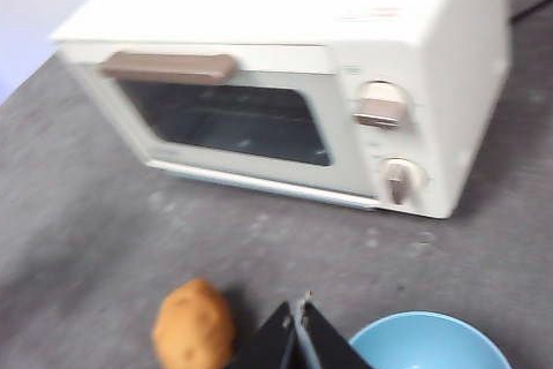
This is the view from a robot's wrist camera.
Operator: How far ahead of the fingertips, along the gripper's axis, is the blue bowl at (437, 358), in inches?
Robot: approx. 7.8 inches
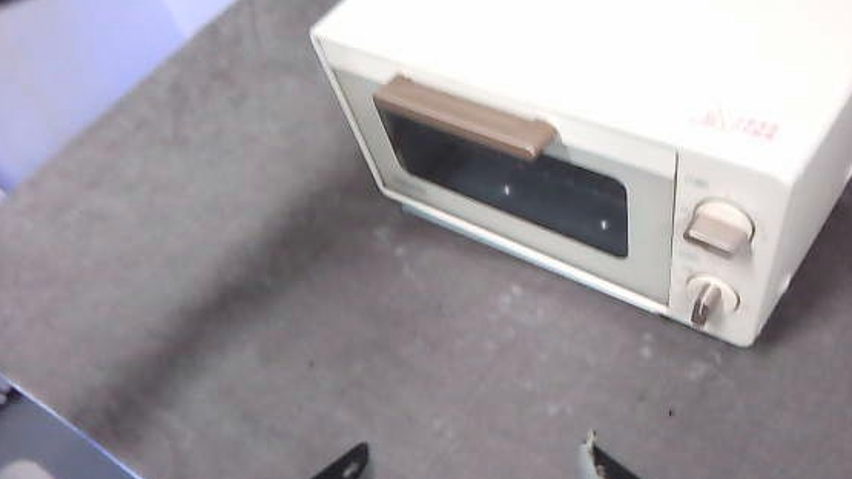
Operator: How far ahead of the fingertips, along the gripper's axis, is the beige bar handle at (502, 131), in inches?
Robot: approx. 12.9 inches
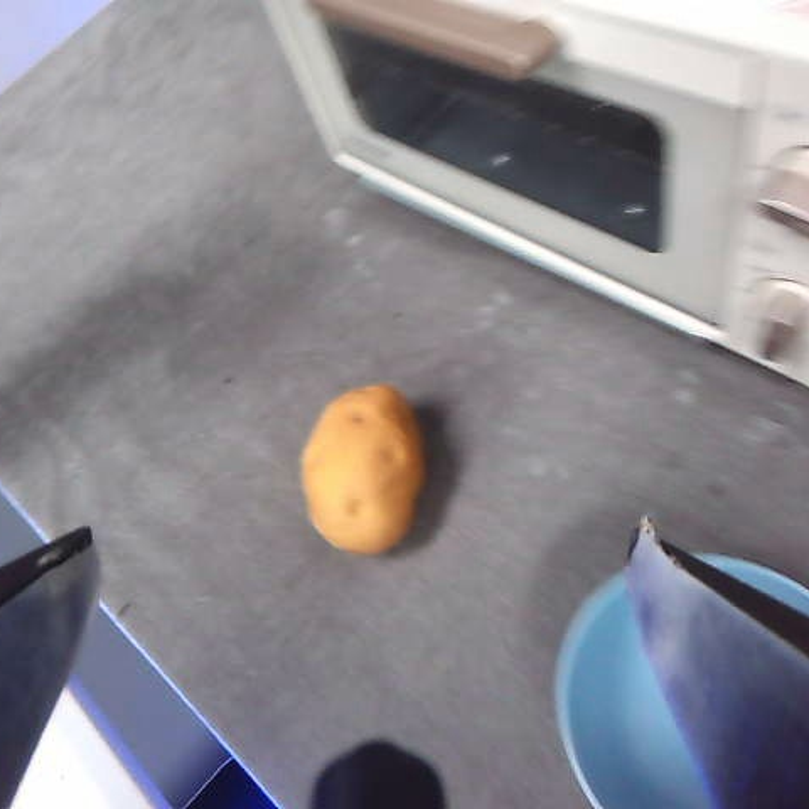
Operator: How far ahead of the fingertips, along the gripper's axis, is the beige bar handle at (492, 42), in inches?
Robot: approx. 8.8 inches
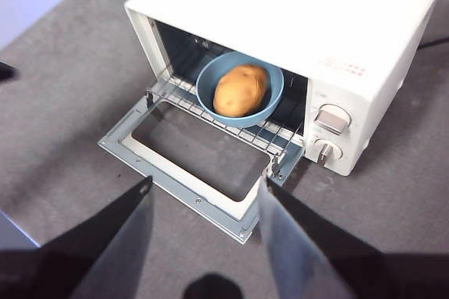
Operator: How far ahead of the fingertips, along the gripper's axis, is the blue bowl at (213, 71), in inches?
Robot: approx. 15.1 inches
